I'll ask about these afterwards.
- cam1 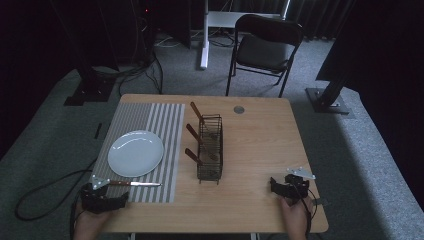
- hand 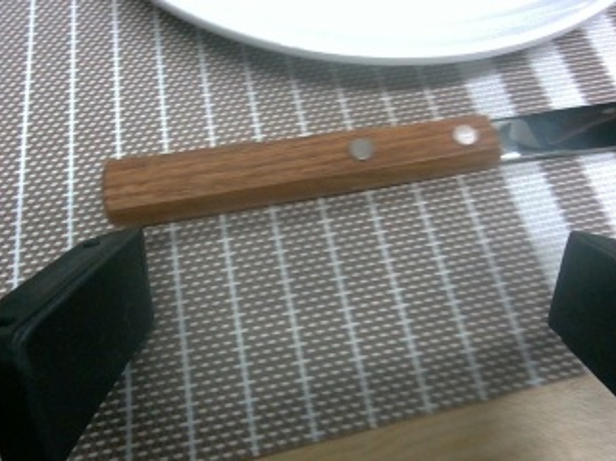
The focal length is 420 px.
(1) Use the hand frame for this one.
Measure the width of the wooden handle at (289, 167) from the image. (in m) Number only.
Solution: 0.015
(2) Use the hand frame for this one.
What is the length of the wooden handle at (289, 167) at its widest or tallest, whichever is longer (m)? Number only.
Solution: 0.097
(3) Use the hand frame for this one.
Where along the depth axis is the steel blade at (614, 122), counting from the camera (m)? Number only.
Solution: 0.118
